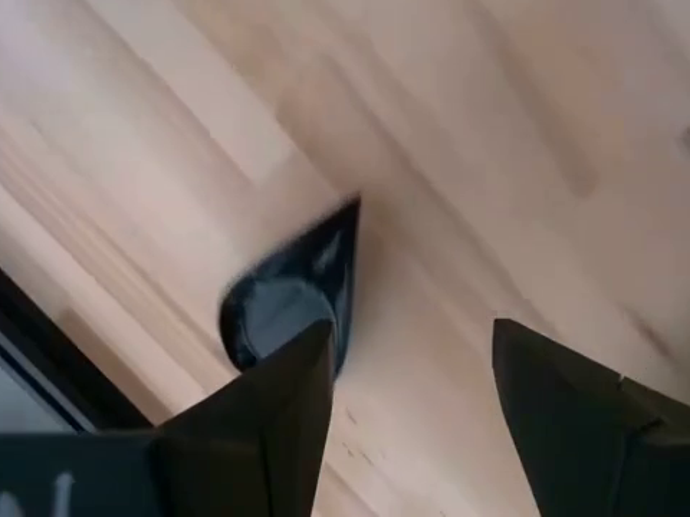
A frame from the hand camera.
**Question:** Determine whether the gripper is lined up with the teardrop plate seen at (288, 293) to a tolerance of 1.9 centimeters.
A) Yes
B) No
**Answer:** B

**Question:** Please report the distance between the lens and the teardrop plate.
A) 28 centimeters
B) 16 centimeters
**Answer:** B

